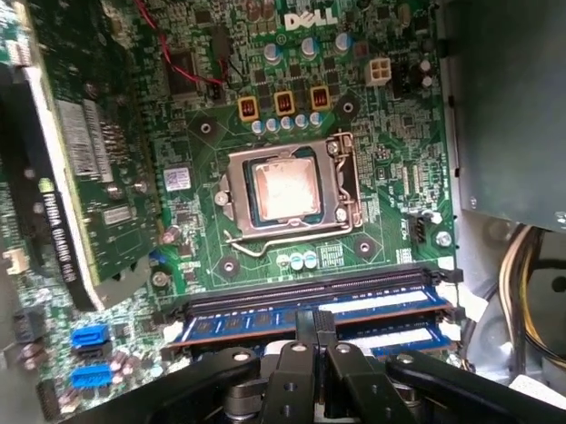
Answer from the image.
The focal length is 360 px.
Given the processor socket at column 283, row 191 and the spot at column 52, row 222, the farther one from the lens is the processor socket at column 283, row 191.
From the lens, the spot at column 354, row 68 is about one hundred eighty-four millimetres away.
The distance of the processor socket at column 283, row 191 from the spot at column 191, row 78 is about seventy millimetres.
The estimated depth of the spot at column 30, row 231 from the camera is one hundred ninety-two millimetres.
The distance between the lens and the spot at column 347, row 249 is one hundred ninety-six millimetres.
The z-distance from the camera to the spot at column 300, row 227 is one hundred ninety-one millimetres.
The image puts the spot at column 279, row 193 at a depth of one hundred eighty-eight millimetres.
